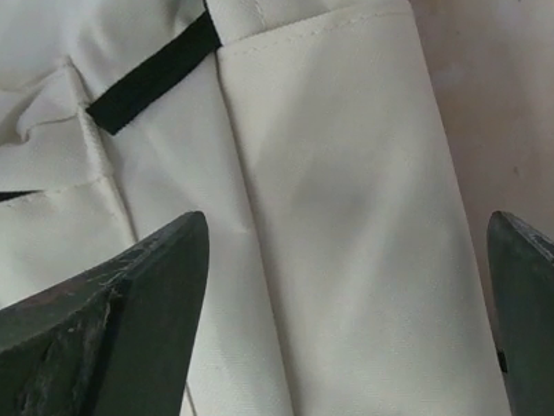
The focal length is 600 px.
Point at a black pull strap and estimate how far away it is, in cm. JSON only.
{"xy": [179, 57], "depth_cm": 16.6}
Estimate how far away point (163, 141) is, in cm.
17.2
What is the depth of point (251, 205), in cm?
17.0
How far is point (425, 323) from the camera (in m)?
0.154
